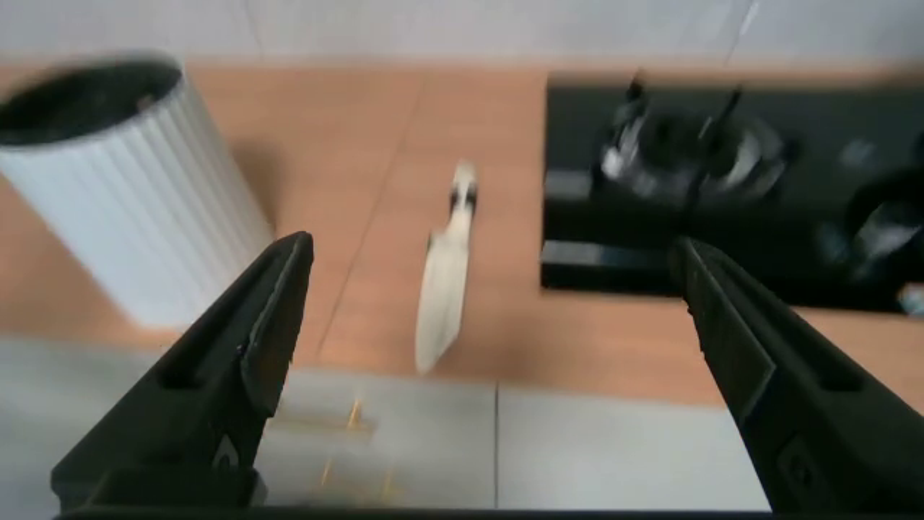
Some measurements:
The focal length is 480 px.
### Find the speckled white blade. Give the pixel, then the depth in m. If something is missing from the image, reply "NOT_FOUND".
(443, 282), 0.445 m

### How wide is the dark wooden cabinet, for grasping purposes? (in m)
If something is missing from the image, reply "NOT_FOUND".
NOT_FOUND

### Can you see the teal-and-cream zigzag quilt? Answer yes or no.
No

